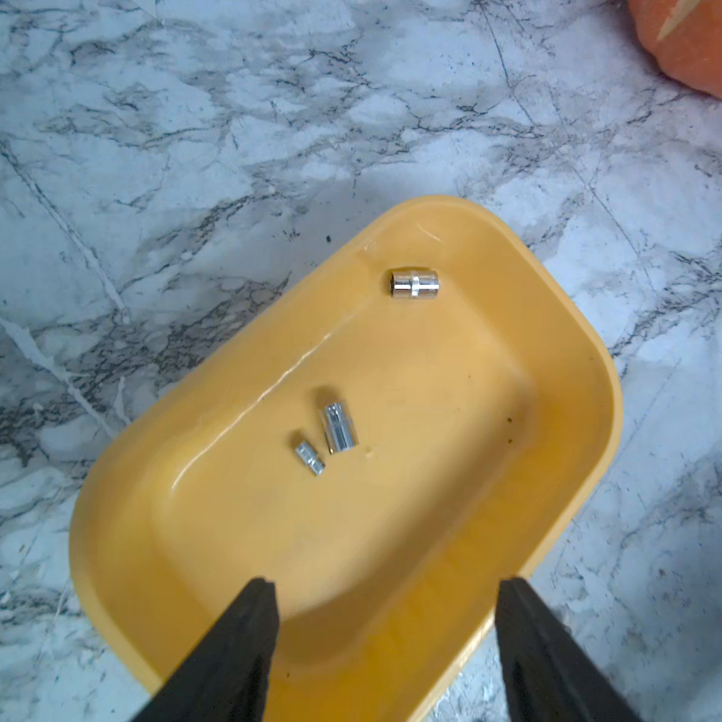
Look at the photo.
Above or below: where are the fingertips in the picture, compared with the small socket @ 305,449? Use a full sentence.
The fingertips appear below the small socket @ 305,449 in the picture.
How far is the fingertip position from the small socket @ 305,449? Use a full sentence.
From the end effector fingertips to the small socket @ 305,449 it is 13.1 centimetres.
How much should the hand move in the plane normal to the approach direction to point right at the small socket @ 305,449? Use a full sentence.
The in-plane displacement from the gripper axis to the small socket @ 305,449 amounts to 3.9 centimetres to the left and 4.9 centimetres down.
